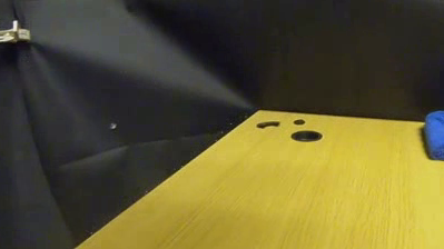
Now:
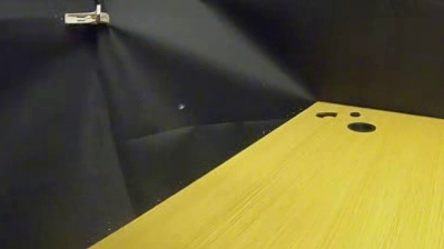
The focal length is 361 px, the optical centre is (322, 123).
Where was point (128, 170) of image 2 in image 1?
[61, 198]
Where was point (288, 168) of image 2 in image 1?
[227, 189]
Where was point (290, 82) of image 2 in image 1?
[227, 92]
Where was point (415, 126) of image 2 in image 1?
[364, 130]
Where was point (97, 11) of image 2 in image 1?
[15, 28]
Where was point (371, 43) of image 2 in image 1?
[309, 44]
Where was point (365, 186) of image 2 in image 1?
[314, 204]
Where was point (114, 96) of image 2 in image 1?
[41, 118]
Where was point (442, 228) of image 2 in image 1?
out of view
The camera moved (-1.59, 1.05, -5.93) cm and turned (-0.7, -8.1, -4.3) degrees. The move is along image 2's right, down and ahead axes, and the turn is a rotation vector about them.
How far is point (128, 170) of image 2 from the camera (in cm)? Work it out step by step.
In image 1: (61, 198)
Lens distortion: too large to triangulate
Depth by eye ≈ 71.5 cm
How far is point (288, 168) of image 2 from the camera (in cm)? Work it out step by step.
In image 1: (227, 189)
Lens distortion: too large to triangulate
Depth by eye ≈ 53.5 cm
